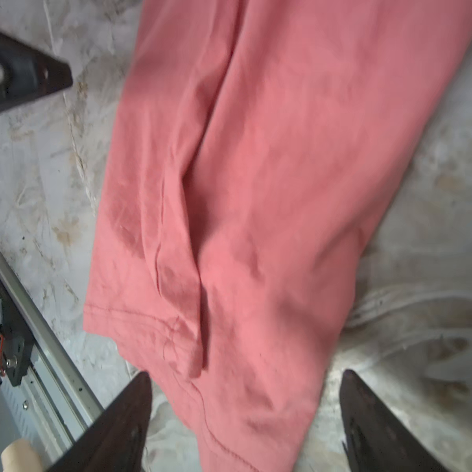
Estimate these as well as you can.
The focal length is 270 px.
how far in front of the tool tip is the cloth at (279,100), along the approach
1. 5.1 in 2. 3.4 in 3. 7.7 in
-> 2.
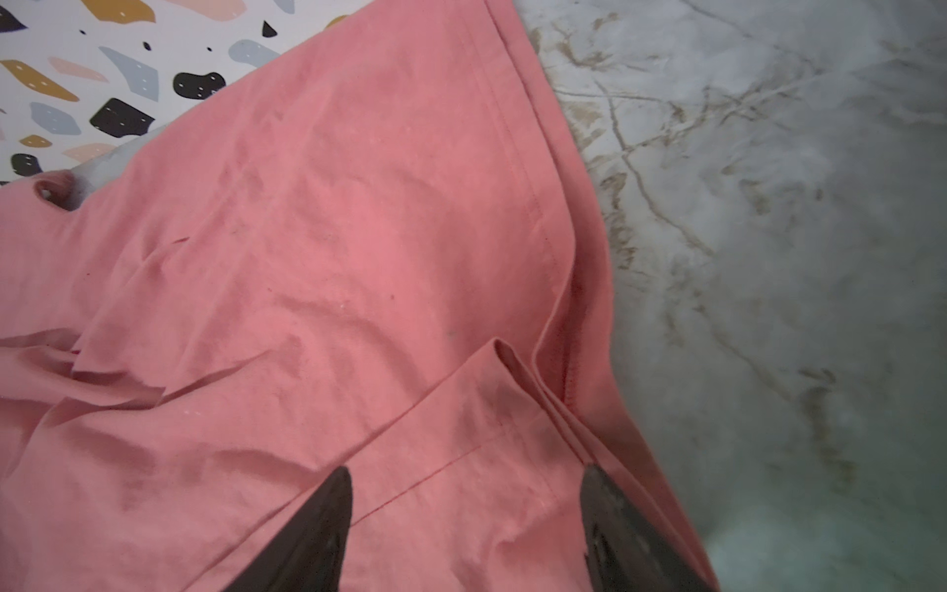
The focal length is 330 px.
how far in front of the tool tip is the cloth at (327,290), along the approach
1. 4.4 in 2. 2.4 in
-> 1.
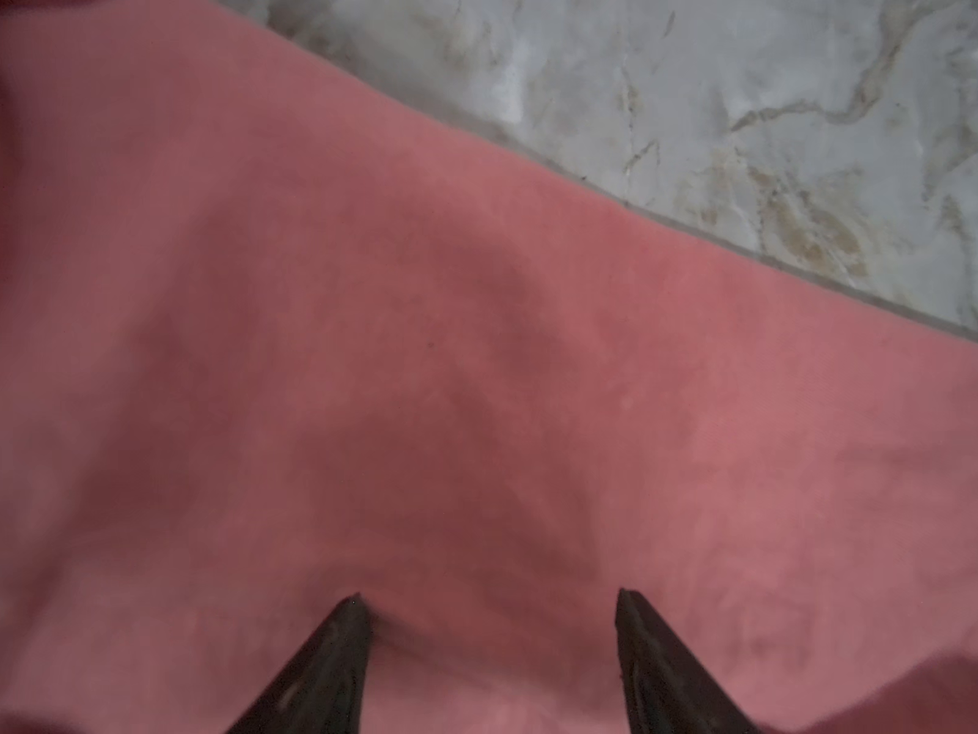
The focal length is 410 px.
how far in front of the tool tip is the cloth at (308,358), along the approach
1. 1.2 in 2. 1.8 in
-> 1.
